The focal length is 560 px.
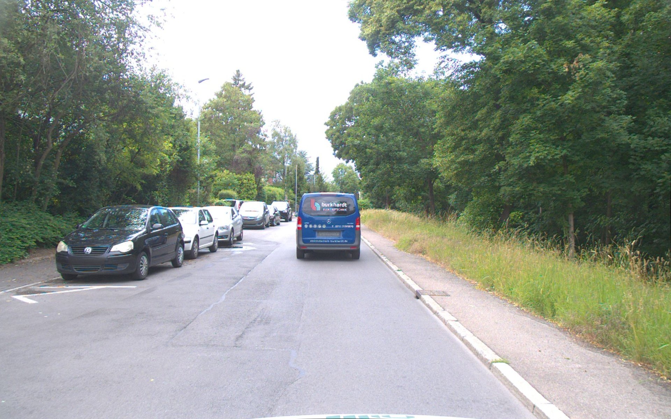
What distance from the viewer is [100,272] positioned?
10706mm

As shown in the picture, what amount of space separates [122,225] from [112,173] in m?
5.89

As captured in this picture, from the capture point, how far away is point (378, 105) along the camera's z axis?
34951 millimetres

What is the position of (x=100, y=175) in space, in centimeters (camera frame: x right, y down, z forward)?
(-752, -91, 1764)

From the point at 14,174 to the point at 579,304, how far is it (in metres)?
14.0

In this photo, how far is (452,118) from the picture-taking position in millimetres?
20735

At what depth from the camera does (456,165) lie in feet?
63.1

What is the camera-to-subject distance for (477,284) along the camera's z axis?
10720mm

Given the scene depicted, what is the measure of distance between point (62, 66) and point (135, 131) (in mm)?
5051

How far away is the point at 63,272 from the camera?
11.0 m

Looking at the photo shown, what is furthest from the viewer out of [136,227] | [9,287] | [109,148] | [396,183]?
[396,183]

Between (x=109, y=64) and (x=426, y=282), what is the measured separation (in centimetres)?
1066

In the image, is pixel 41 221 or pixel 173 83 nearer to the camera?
pixel 41 221

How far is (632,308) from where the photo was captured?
6.00 meters

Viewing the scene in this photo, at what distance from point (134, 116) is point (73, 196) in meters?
3.20

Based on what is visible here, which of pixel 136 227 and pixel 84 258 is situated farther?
pixel 136 227

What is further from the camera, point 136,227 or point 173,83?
point 173,83

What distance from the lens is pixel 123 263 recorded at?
1080 cm

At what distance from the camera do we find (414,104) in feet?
128

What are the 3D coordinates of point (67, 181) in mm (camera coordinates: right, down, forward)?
(-7688, -676, 15875)

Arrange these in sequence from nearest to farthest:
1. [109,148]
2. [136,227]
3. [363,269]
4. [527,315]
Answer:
[527,315] → [136,227] → [363,269] → [109,148]

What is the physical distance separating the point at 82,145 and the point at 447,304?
14.3 m

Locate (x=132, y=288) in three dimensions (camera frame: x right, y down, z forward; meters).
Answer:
(-3.76, 1.42, 10.18)
